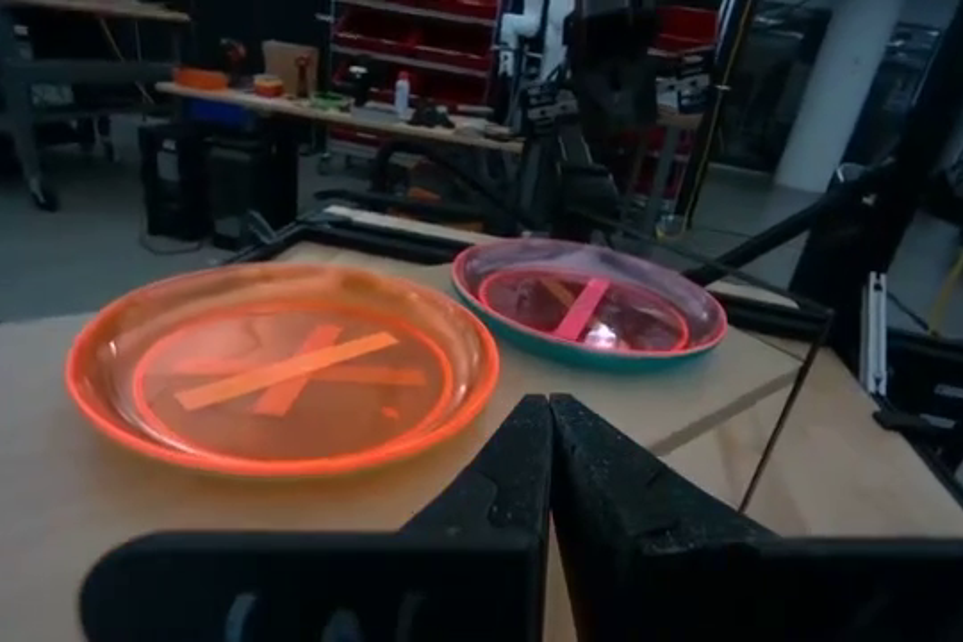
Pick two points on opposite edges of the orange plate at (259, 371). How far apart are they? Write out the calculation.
True size ≈ 14.6 cm
Opposite edges: (66, 370), (496, 370)
Size in the image = 496 − 66 = 430 px
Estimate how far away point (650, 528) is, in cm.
6.0
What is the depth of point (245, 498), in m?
0.171
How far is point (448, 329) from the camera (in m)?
0.272
